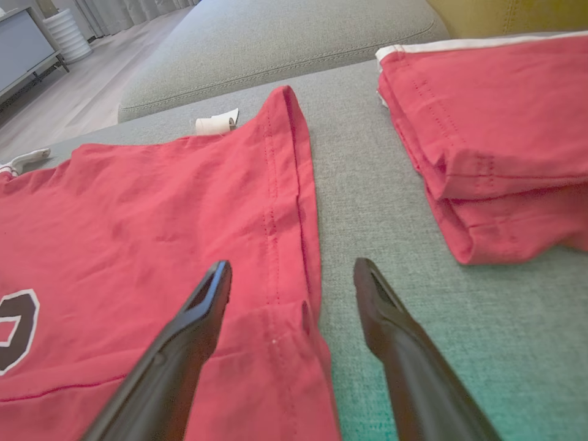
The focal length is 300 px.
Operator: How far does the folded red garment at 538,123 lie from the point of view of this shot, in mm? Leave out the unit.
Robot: 124
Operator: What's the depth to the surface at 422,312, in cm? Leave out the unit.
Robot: 11.0
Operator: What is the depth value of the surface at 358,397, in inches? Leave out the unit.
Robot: 3.8
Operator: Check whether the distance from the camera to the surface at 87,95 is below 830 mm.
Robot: No.
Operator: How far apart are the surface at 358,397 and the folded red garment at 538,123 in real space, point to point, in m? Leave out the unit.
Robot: 0.128
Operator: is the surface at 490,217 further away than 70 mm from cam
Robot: Yes.
